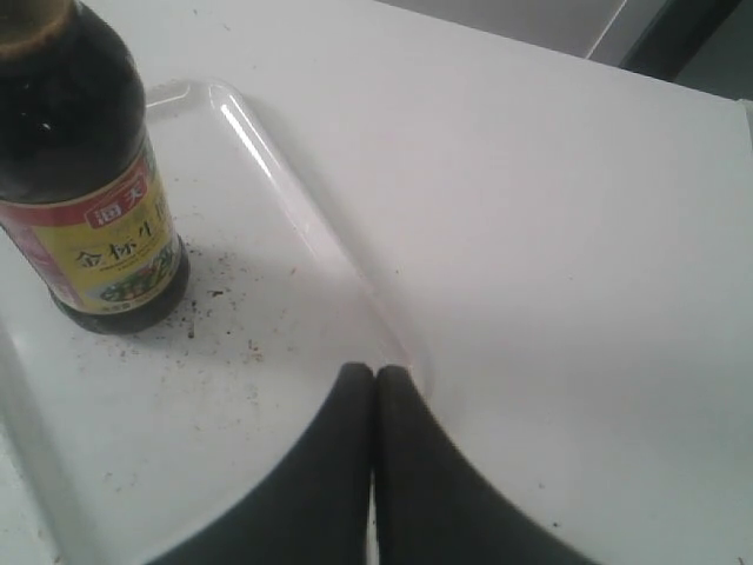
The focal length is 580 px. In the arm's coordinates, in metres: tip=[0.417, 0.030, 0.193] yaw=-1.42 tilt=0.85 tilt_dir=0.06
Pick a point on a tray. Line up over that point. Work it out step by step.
Tray: pixel (142, 434)
Going straight down, the gripper lands at: (322, 500)
Gap right in the picture ≈ -0.089 m
Gap up in the picture ≈ 0.028 m
Picture right, in the arm's axes = (cos(yaw), sin(yaw)) = (cos(-1.42), sin(-1.42)) = (0.150, -0.989)
Picture up, in the arm's axes = (-sin(yaw), cos(yaw)) = (0.989, 0.150)
Move = gap right · picture right + gap up · picture up = -0.089 · (0.150, -0.989) + 0.028 · (0.989, 0.150) = (0.014, 0.092) m
Target = tip + move = (0.417, 0.030) + (0.014, 0.092) = (0.431, 0.122) m
Distance to move = √(0.014² + 0.092²) = 0.093 m
Lined up to begin with (within 0.02 m)? 0.093 ≥ 0.02, so no
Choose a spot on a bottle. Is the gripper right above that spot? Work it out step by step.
Bottle: pixel (85, 212)
Going straight down, the gripper lands at: (322, 500)
Gap right in the picture ≈ -0.091 m
Gap up in the picture ≈ 0.078 m
Picture right, in the arm's axes = (cos(yaw), sin(yaw)) = (cos(-1.42), sin(-1.42)) = (0.150, -0.989)
Picture up, in the arm's axes = (-sin(yaw), cos(yaw)) = (0.989, 0.150)
Move = gap right · picture right + gap up · picture up = -0.091 · (0.150, -0.989) + 0.078 · (0.989, 0.150) = (0.063, 0.102) m
Target = tip + move = (0.417, 0.030) + (0.063, 0.102) = (0.480, 0.132) m
Distance to move = √(0.063² + 0.102²) = 0.120 m
Lined up (within 0.02 m)? 0.120 ≥ 0.02, so no
